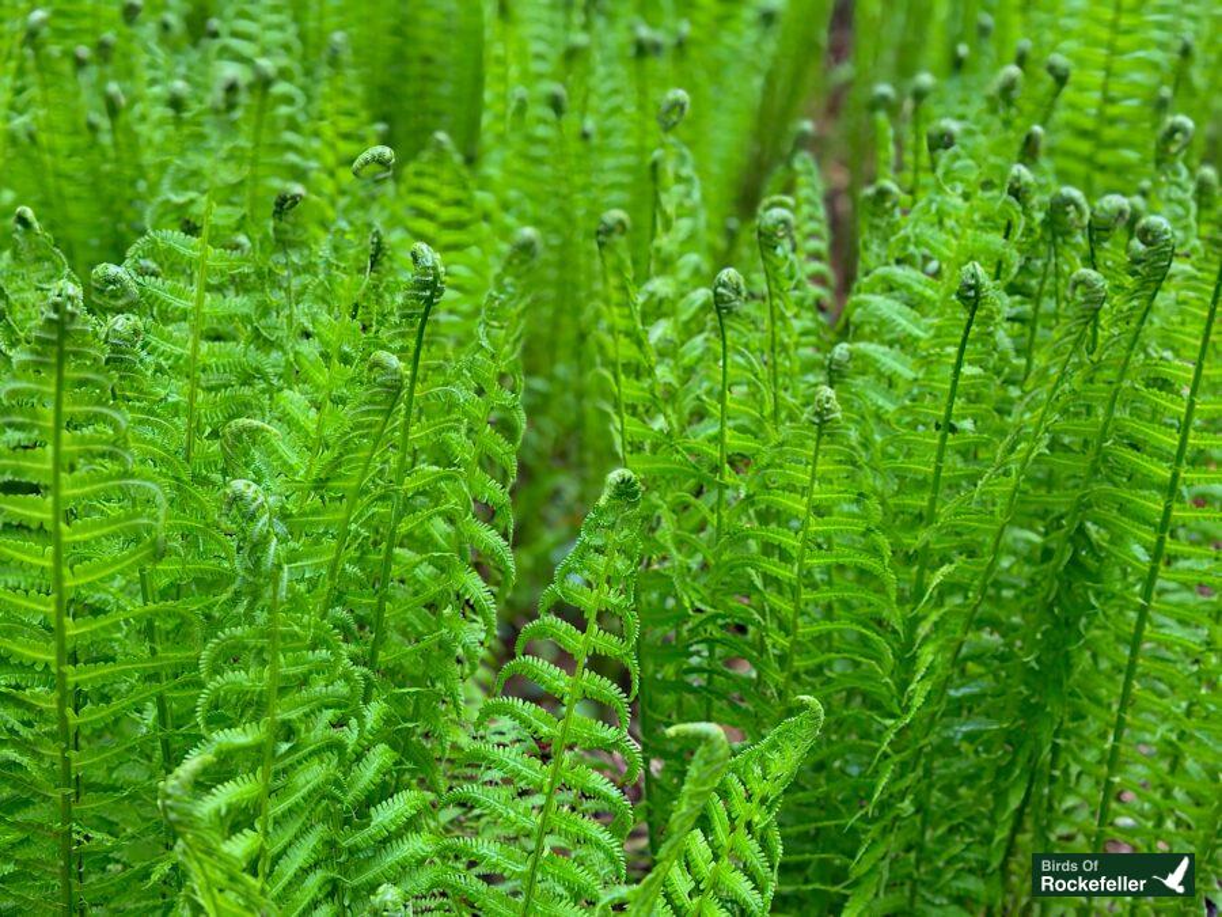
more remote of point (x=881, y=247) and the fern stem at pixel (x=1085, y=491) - point (x=881, y=247)
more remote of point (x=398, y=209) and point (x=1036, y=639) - point (x=398, y=209)
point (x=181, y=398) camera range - 135 cm
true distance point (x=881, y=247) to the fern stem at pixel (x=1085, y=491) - 32 cm
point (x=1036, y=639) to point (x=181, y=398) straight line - 65 cm
